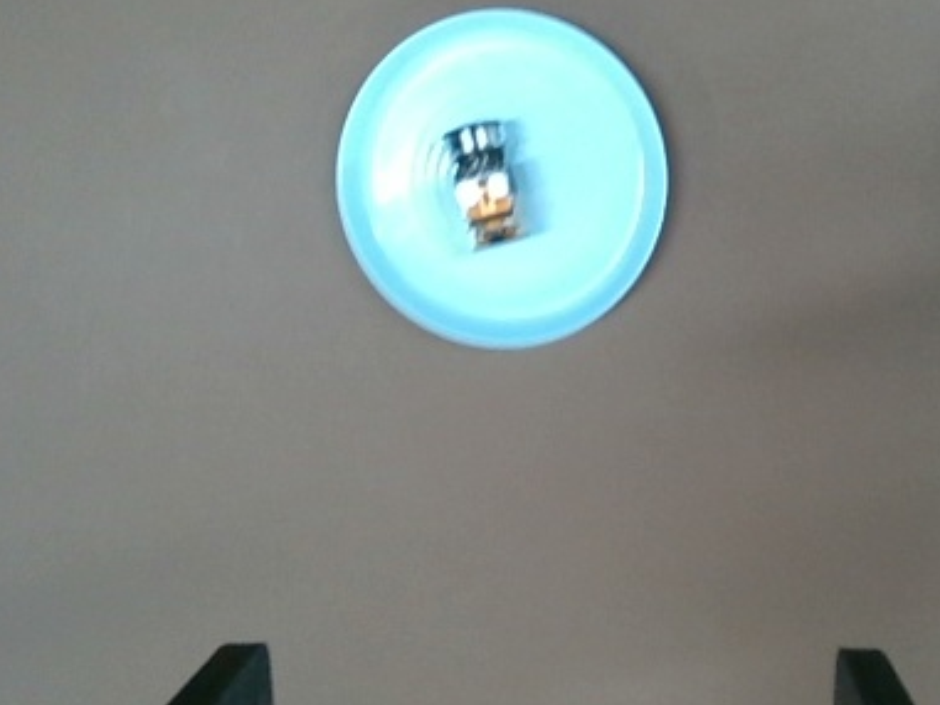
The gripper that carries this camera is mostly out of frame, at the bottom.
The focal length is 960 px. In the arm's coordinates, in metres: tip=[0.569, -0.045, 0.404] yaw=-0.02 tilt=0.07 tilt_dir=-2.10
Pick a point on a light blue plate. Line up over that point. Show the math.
Light blue plate: at (585, 144)
Where the gripper would land: (620, 341)
Gap right in the image ~ -0.017 m
Gap up in the image ~ 0.115 m
Image right, in the arm's axes = (cos(yaw), sin(yaw)) = (cos(-0.02), sin(-0.02)) = (1.000, -0.020)
Image up, in the arm's axes = (-sin(yaw), cos(yaw)) = (0.020, 1.000)
Move = gap right * image right + gap up * image up = -0.017 * (1.000, -0.020) + 0.115 * (0.020, 1.000) = (-0.015, 0.115) m
Goal = tip + move = (0.569, -0.045) + (-0.015, 0.115) = (0.554, 0.070) m
Distance to move = sqrt((-0.015)**2 + 0.115**2) = 0.116 m
Already lined up (within 0.02 m)? 0.116 >= 0.02, so no
